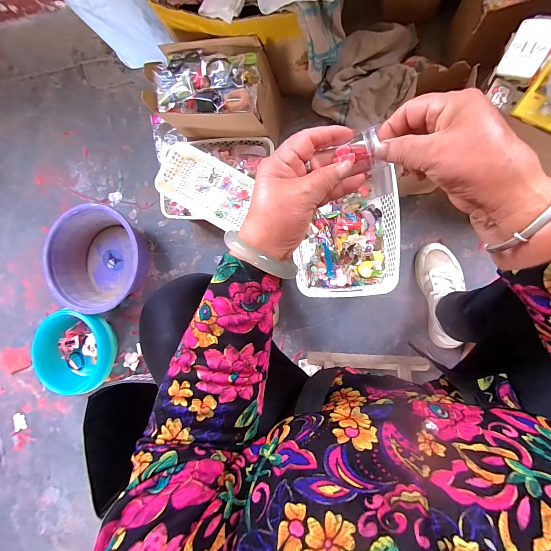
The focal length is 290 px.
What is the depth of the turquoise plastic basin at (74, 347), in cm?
83.1
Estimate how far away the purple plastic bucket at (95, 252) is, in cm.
81.4
